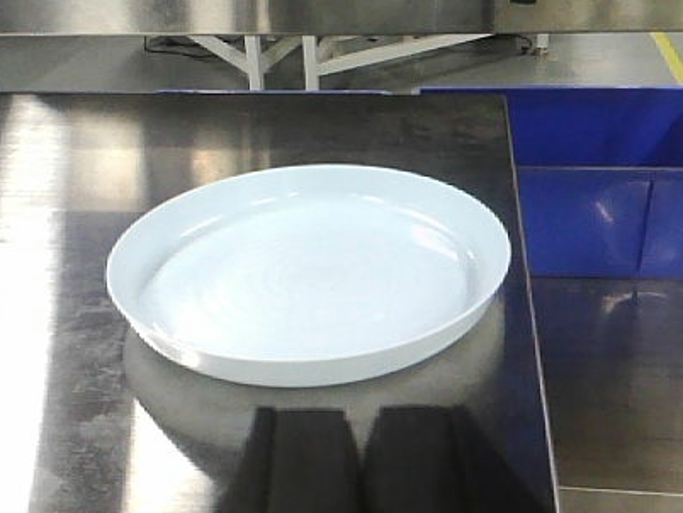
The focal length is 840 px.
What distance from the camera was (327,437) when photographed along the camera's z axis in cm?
10.4

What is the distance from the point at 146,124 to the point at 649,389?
0.636 metres

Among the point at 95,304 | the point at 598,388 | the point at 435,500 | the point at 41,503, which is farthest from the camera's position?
the point at 598,388

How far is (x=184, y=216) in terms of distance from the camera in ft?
1.439

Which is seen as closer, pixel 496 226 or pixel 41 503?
pixel 41 503

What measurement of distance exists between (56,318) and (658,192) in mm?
844

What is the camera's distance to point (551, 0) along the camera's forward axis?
577 mm

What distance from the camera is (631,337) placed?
102.0 cm

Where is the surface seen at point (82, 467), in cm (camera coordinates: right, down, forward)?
(-9.0, 7.4, 29.7)

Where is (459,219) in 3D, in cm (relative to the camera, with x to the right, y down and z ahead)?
(6.0, -1.9, 42.1)

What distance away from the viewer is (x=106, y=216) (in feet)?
1.542

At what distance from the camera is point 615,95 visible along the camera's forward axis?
1.245 metres

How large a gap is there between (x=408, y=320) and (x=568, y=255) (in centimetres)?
79.2

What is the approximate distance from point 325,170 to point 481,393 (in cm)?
18.7

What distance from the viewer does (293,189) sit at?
466mm

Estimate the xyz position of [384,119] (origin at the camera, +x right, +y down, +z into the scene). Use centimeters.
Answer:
(3.0, -9.6, 58.1)

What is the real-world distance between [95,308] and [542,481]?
0.214 m

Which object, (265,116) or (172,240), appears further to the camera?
(265,116)

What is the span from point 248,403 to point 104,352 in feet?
0.244

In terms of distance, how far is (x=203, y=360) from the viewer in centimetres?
32.3

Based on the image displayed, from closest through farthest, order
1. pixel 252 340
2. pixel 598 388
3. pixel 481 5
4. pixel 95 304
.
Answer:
pixel 252 340 < pixel 95 304 < pixel 481 5 < pixel 598 388

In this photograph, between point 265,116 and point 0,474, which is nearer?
point 0,474

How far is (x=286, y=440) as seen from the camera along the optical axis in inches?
4.09
